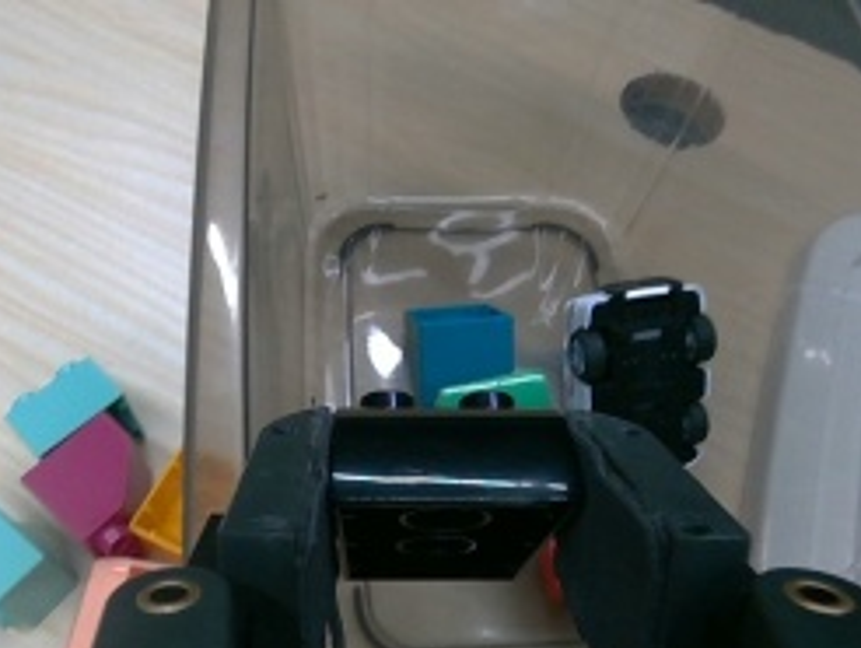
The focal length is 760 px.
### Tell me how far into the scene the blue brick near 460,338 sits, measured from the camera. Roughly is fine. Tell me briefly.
Approximately 10 inches.

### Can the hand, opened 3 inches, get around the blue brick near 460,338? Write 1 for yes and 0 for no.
1

